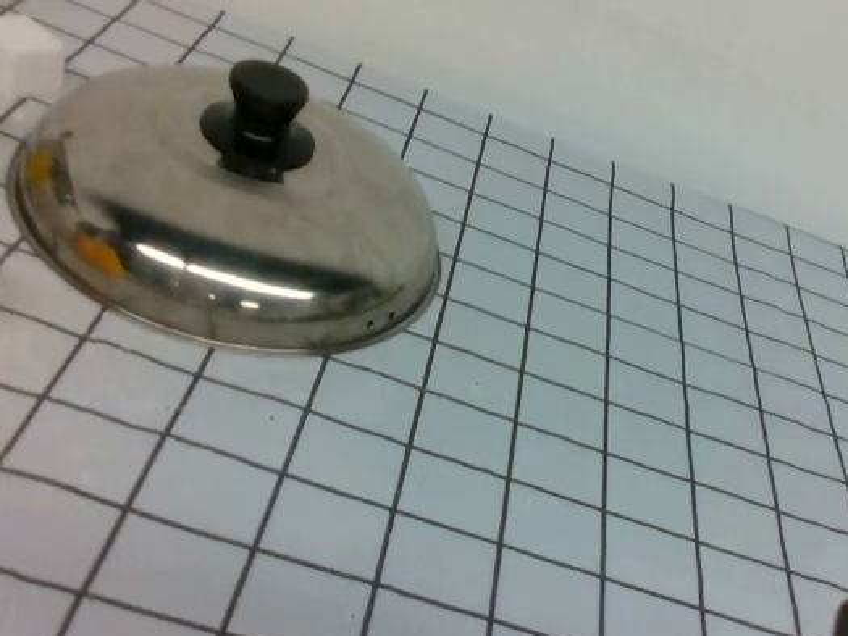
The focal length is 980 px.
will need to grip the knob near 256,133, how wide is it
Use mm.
roughly 49 mm

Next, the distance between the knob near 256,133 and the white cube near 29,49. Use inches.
roughly 5.8 in

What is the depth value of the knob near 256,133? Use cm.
roughly 49.1 cm

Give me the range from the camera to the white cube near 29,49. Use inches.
roughly 20.8 in

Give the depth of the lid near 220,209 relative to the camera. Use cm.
roughly 46.7 cm

